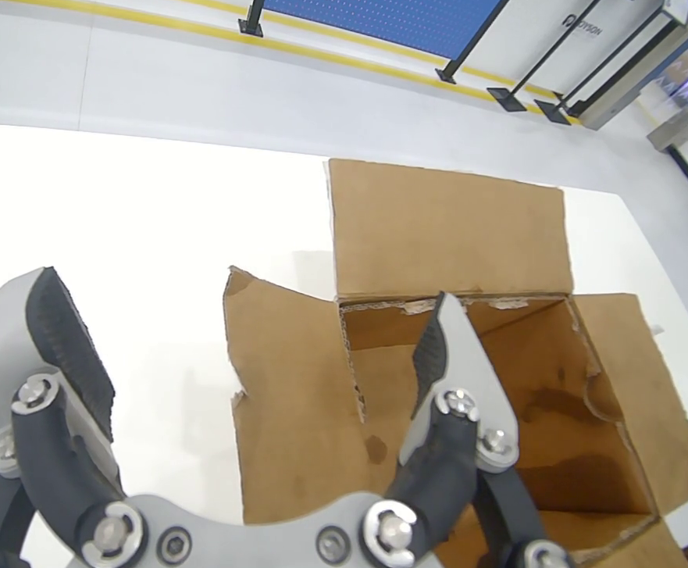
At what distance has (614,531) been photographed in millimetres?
361

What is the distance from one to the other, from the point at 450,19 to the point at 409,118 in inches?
29.08

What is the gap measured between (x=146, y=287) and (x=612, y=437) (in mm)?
517

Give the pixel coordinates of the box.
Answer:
[498,366]

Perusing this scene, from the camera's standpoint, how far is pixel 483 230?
0.397 meters

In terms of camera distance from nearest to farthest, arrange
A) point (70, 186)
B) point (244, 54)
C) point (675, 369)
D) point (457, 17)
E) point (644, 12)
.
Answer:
point (70, 186), point (675, 369), point (244, 54), point (457, 17), point (644, 12)

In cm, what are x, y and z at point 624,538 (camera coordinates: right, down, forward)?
(24.2, 21.9, 34.7)

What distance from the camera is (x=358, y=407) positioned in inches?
10.84

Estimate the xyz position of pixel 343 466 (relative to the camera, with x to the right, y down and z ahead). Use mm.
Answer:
(0, 113, 234)

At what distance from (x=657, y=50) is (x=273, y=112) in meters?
3.152

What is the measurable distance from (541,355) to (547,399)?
5.2 cm

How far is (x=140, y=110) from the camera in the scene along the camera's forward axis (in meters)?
1.476

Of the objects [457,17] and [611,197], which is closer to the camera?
[611,197]

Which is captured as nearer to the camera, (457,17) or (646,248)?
(646,248)

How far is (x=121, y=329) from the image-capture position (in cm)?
35.8

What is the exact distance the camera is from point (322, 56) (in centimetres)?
229.4

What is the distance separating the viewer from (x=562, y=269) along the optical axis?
457 millimetres

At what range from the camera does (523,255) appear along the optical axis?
42.4 centimetres
